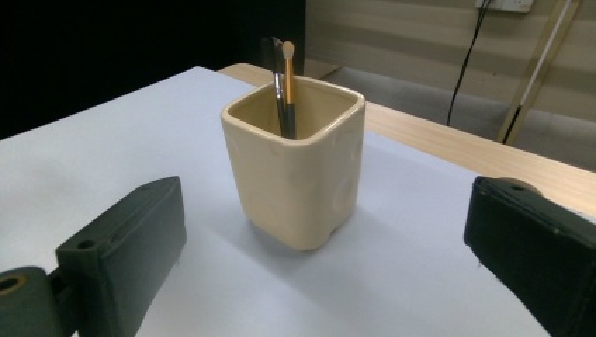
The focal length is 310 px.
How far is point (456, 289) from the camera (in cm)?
21.5
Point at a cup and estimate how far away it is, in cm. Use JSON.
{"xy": [297, 167], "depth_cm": 18.4}
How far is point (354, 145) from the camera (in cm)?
21.7
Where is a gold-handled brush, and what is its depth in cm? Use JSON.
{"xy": [290, 77], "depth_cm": 24.2}
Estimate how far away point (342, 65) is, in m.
1.585
